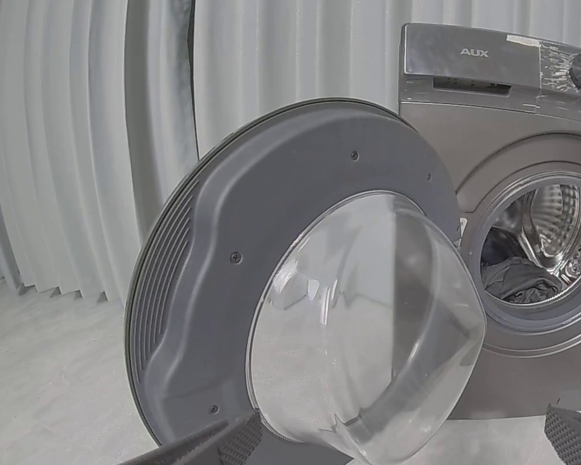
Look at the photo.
Prompt: how far away is the open door near (304, 282) from the spot at pixel (163, 141)
In inches, please. Just the number.
Response: 40.9

Prompt: how far away is the spot at pixel (249, 57) from the spot at pixel (184, 128)
In inches, please. Just the number.
Response: 13.1

Prompt: how far away is the spot at pixel (431, 156) from the spot at pixel (547, 45)
In inches, please. Just the number.
Response: 11.6

